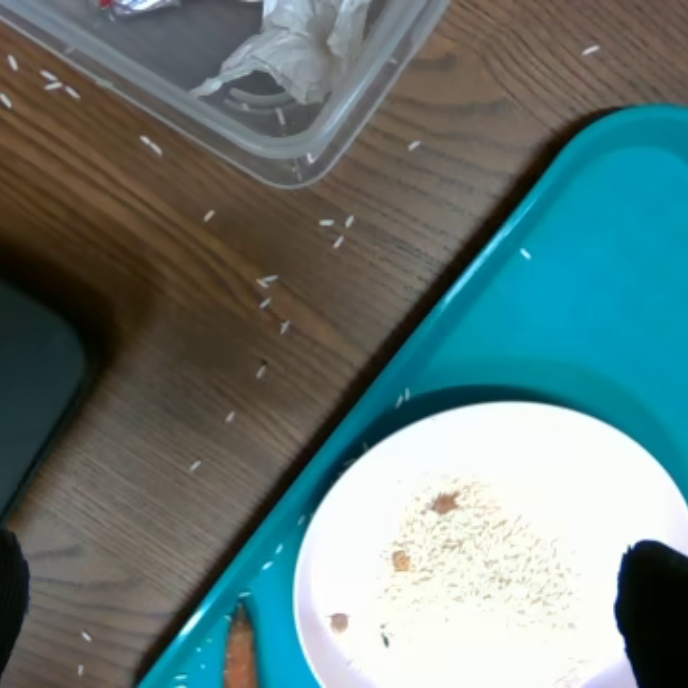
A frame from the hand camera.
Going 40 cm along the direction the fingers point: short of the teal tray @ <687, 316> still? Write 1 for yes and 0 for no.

0

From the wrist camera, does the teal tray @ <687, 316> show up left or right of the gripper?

I'd say right.

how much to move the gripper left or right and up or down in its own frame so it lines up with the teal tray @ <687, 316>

Move 16.4 cm right and 3.9 cm down.

